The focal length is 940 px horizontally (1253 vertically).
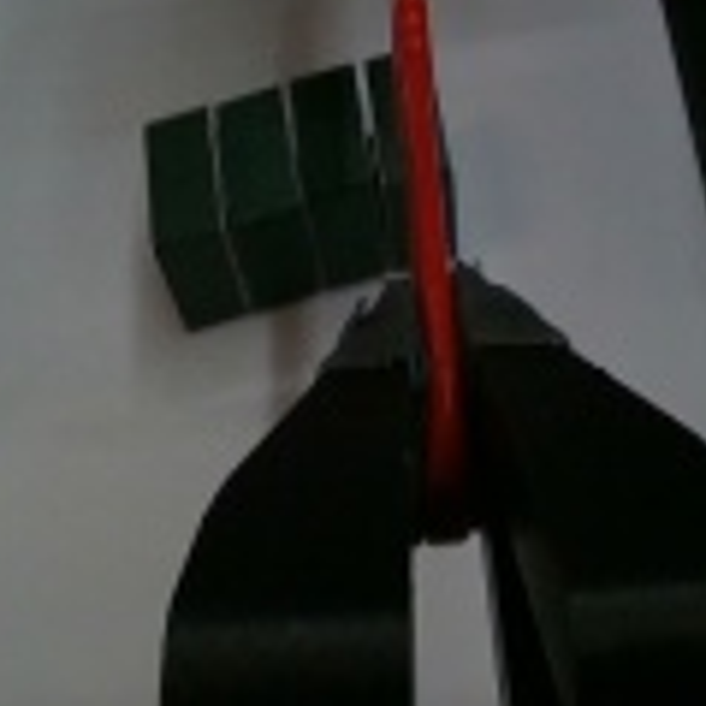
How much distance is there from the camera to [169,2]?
357mm

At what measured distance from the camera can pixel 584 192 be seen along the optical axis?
0.997 feet

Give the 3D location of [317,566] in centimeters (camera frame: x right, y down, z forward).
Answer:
(-0.3, 1.3, 8.1)

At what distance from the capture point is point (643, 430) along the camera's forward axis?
0.10 m

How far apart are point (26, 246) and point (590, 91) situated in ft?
0.65

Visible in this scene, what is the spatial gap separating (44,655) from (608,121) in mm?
217

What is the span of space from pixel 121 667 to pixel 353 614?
0.21 meters

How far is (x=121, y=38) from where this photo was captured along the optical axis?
35.3 cm

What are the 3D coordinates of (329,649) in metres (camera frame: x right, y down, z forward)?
(-0.002, 0.017, 0.075)

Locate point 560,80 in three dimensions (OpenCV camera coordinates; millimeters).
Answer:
(73, -72, 322)

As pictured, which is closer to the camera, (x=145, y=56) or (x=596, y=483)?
(x=596, y=483)

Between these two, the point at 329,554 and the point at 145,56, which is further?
the point at 145,56

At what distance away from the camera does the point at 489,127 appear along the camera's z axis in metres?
0.32

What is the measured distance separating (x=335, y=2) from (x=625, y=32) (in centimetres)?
10.8

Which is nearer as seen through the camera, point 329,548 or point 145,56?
point 329,548

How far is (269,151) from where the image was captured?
0.27 m

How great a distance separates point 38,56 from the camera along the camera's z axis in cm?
35.4

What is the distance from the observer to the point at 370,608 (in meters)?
0.08

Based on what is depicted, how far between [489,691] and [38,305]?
0.562 ft

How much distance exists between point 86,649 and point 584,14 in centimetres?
23.0

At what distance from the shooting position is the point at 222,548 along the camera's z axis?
0.08 metres
